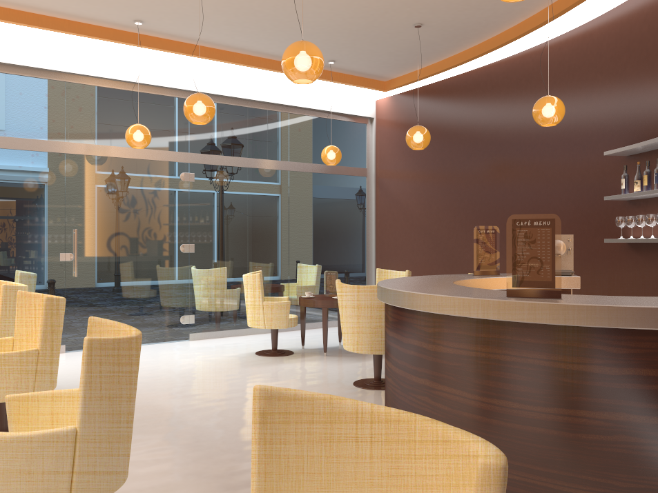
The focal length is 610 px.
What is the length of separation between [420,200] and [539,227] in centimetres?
653

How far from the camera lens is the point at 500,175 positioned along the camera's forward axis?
8121 mm

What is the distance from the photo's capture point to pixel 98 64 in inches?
306

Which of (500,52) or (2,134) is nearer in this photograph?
(2,134)

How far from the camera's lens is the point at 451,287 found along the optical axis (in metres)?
3.71

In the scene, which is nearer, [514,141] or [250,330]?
[514,141]

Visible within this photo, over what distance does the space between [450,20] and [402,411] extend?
667cm

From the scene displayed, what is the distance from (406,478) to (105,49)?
7760 millimetres

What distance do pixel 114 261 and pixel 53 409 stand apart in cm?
536

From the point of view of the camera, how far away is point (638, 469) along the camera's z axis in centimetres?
269

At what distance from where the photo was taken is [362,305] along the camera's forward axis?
18.4 ft

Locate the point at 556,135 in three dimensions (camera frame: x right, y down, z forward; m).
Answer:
(2.68, -1.31, 7.21)

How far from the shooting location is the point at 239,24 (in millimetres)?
7317

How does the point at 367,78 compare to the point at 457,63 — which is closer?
the point at 457,63

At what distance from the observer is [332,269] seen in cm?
999

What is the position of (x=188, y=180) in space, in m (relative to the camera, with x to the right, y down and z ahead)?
(-1.97, -0.93, 8.55)

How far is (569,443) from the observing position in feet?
9.20

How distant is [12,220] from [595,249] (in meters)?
6.70

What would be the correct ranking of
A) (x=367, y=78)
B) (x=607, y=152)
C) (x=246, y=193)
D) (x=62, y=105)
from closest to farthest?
(x=607, y=152) < (x=62, y=105) < (x=246, y=193) < (x=367, y=78)

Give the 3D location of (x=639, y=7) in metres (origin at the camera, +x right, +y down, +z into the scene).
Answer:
(3.01, -2.32, 5.94)

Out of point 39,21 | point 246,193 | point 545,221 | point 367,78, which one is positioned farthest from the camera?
point 367,78

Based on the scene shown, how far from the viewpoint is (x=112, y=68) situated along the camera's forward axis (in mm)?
7861

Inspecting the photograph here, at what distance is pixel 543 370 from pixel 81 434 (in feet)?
6.62
